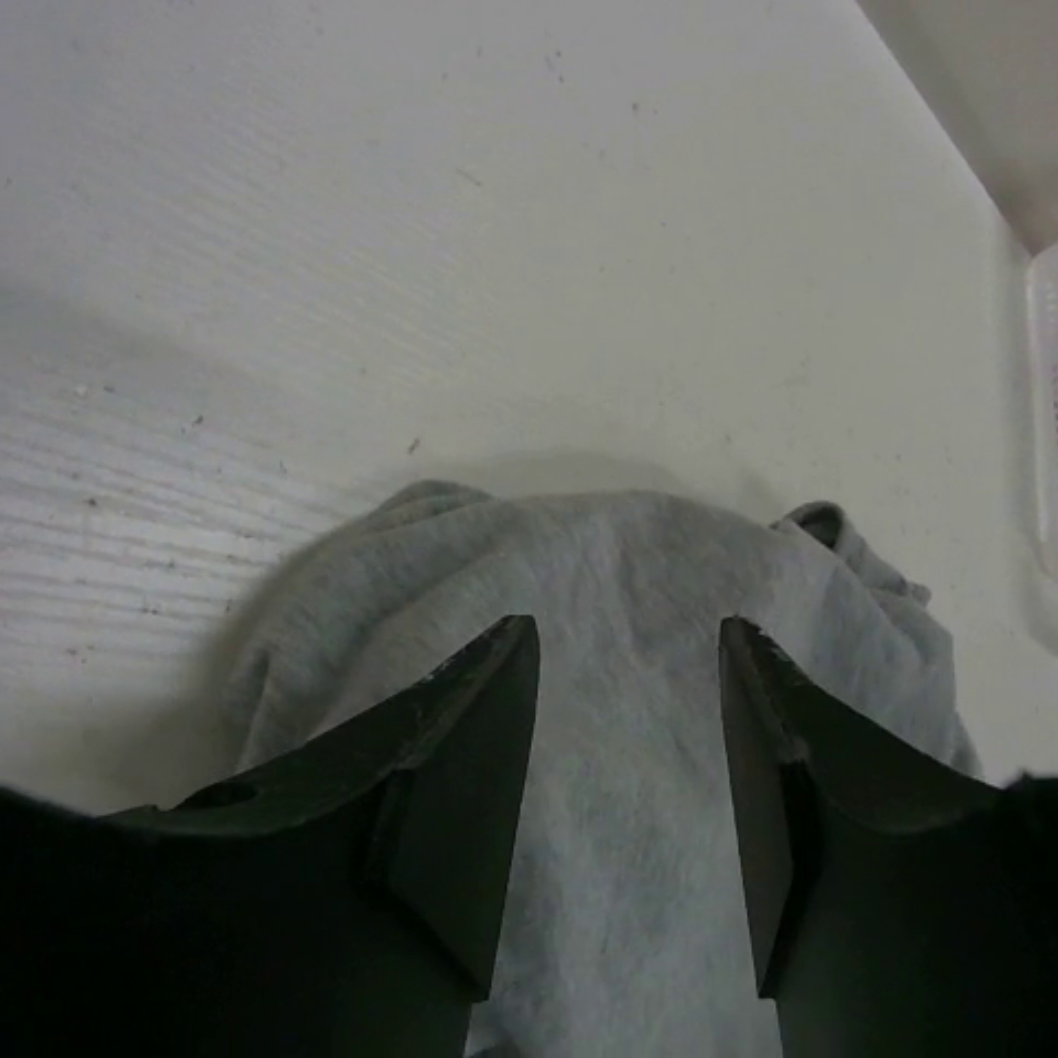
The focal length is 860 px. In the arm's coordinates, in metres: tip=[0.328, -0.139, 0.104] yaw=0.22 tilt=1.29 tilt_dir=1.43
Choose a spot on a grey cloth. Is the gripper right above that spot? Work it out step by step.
Grey cloth: at (664, 931)
Spot straight below the gripper: (406, 661)
Error right in the picture ≈ 0.079 m
Error up in the picture ≈ -0.066 m
Picture right, in the arm's axes = (cos(yaw), sin(yaw)) = (cos(0.22), sin(0.22)) = (0.976, 0.218)
Picture up, in the arm's axes = (-sin(yaw), cos(yaw)) = (-0.218, 0.976)
Move = error right × picture right + error up × picture up = 0.079 × (0.976, 0.218) + (-0.066) × (-0.218, 0.976) = (0.091, -0.047) m
Target = tip + move = (0.328, -0.139) + (0.091, -0.047) = (0.419, -0.186) m
Distance to move = √(0.091² + (-0.047)²) = 0.102 m
Lined up (within 0.02 m)? 0.102 ≥ 0.02, so no
